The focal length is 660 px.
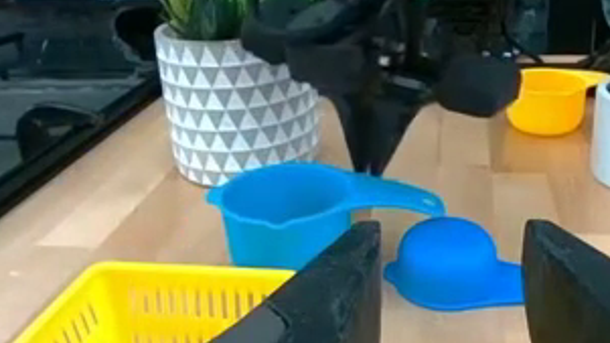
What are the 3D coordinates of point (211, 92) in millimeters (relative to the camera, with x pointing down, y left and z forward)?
(-63, 71, 527)

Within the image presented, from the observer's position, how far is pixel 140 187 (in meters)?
0.583

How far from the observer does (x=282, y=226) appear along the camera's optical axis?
0.394 metres

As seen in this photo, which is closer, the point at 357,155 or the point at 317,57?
the point at 317,57

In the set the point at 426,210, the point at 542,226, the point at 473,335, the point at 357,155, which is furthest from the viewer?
the point at 357,155

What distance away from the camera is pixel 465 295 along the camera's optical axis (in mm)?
387

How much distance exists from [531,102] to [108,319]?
431 millimetres

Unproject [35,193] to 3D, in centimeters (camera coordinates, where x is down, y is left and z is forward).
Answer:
(1.8, 22.6, 59.1)

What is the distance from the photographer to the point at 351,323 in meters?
0.074

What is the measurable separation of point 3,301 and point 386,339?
244 millimetres

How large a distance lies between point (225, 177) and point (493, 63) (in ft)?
0.835

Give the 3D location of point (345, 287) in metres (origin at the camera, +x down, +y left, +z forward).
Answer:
(0.014, -0.005, 0.080)

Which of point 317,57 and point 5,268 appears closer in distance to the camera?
point 317,57

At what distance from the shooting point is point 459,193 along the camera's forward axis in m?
0.526

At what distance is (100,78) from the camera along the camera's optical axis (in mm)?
3690

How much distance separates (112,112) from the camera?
0.726 meters

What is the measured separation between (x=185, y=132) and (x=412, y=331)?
0.270m

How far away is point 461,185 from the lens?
537mm

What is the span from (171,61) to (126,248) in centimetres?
14.9

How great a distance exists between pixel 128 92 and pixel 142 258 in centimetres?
33.9

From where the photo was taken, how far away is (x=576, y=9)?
990 millimetres

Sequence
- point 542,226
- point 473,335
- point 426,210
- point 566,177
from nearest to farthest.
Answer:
1. point 542,226
2. point 473,335
3. point 426,210
4. point 566,177
